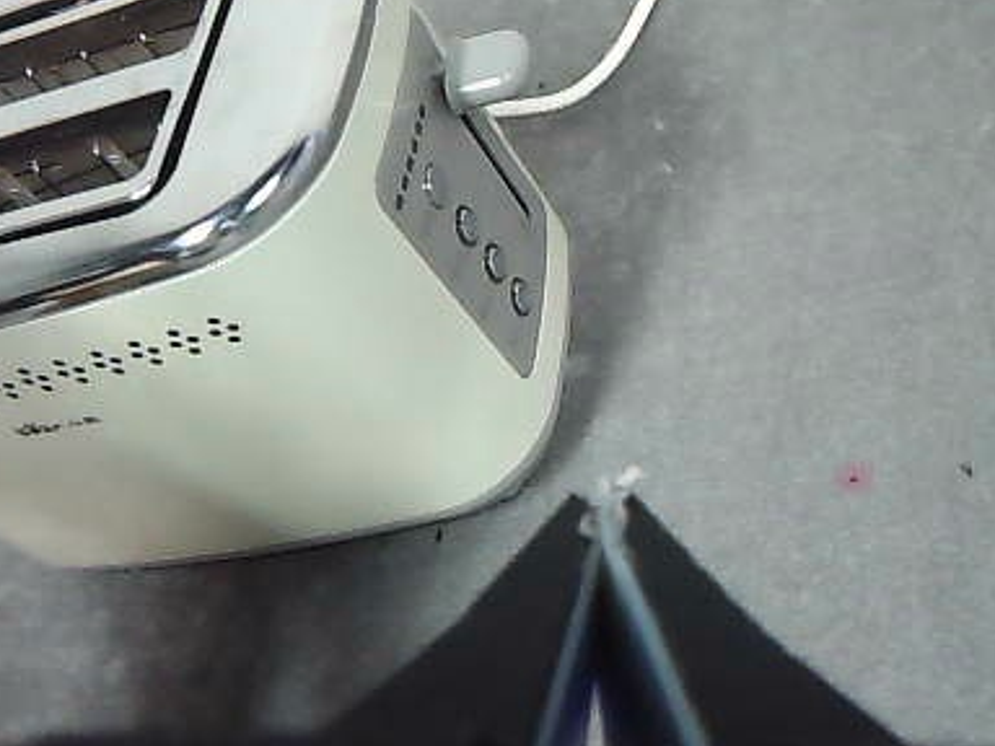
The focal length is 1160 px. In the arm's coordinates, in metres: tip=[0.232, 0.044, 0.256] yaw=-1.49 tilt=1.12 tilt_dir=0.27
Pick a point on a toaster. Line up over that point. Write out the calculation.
Toaster: pixel (159, 350)
Going straight down, the gripper lands: below the image
Gap right in the image ≈ -0.176 m
Gap up in the image ≈ 0.140 m
Image right, in the arm's axes = (cos(yaw), sin(yaw)) = (cos(-1.49), sin(-1.49)) = (0.081, -0.997)
Image up, in the arm's axes = (-sin(yaw), cos(yaw)) = (0.997, 0.081)
Move = gap right · image right + gap up · image up = -0.176 · (0.081, -0.997) + 0.140 · (0.997, 0.081) = (0.125, 0.187) m
New position = tip + move = (0.232, 0.044) + (0.125, 0.187) = (0.357, 0.231) m
Length of the move = √(0.125² + 0.187²) = 0.225 m
Lined up before moving (within 0.02 m)? 0.225 ≥ 0.02, so no
